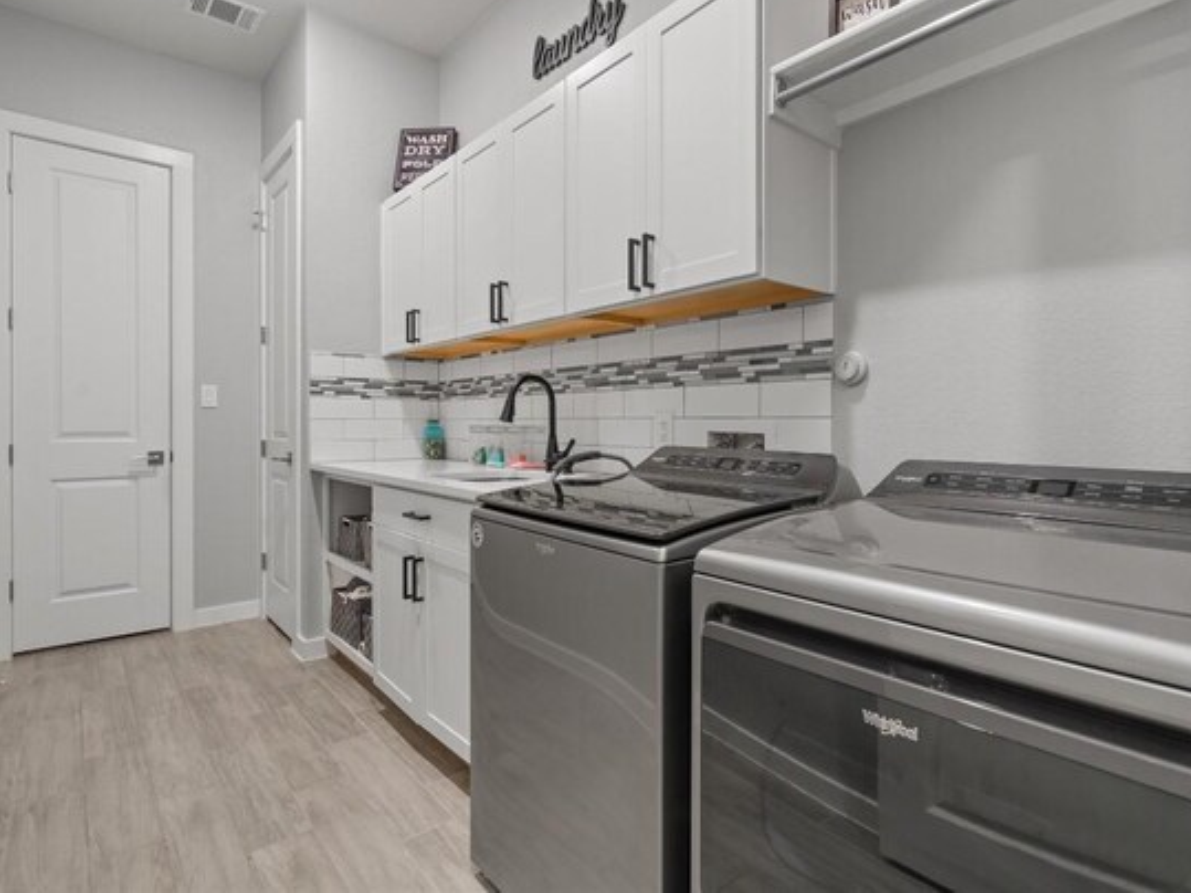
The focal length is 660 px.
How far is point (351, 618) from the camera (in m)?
2.717
